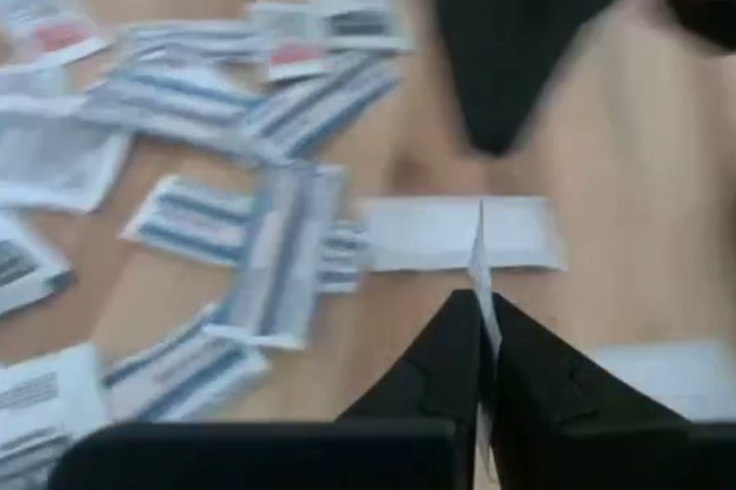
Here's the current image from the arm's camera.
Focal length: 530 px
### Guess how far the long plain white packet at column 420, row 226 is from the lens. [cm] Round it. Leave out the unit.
23

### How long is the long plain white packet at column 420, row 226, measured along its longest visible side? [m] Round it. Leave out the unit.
0.09

